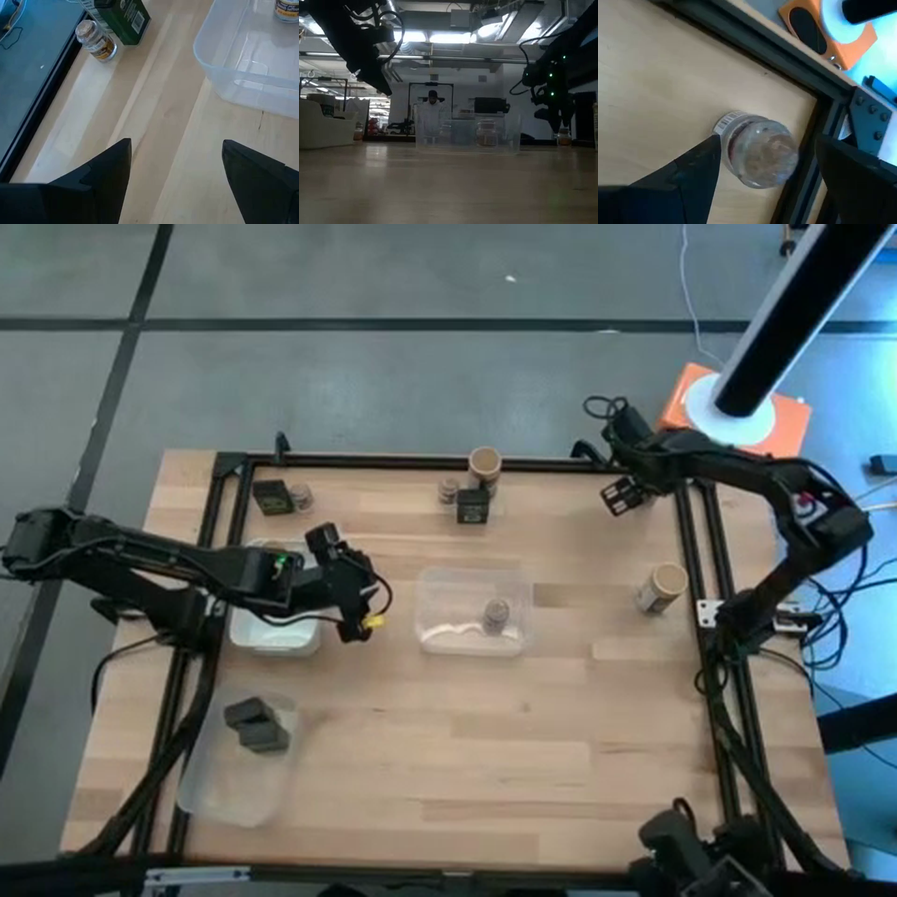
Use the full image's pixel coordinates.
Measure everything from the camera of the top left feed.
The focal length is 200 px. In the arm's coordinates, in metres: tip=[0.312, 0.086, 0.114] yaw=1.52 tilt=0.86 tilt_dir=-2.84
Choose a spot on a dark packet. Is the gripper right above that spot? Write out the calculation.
Dark packet: at (121, 15)
Where the gripper would land: (207, 178)
Offset right in the image ≈ -0.080 m
Offset up in the image ≈ 0.207 m
Image right, in the arm's axes = (cos(yaw), sin(yaw)) = (cos(1.52), sin(1.52)) = (0.051, 0.999)
Image up, in the arm's axes = (-sin(yaw), cos(yaw)) = (-0.999, 0.051)
Move = offset right * image right + offset up * image up = -0.080 * (0.051, 0.999) + 0.207 * (-0.999, 0.051) = (-0.211, -0.069) m
Target = tip + move = (0.312, 0.086) + (-0.211, -0.069) = (0.101, 0.017) m
Distance to move = sqrt((-0.211)^2 + (-0.069)^2) = 0.222 m
Lined up (within 0.02 m)? 0.222 >= 0.02, so no
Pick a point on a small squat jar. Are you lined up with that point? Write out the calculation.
Small squat jar: at (97, 40)
Where the gripper would land: (207, 178)
Offset right in the image ≈ -0.130 m
Offset up in the image ≈ 0.197 m
Image right, in the arm's axes = (cos(yaw), sin(yaw)) = (cos(1.52), sin(1.52)) = (0.051, 0.999)
Image up, in the arm's axes = (-sin(yaw), cos(yaw)) = (-0.999, 0.051)
Move = offset right * image right + offset up * image up = -0.130 * (0.051, 0.999) + 0.197 * (-0.999, 0.051) = (-0.203, -0.120) m
Target = tip + move = (0.312, 0.086) + (-0.203, -0.120) = (0.109, -0.034) m
Distance to move = sqrt((-0.203)^2 + (-0.120)^2) = 0.236 m
Lined up (within 0.02 m)? 0.236 >= 0.02, so no
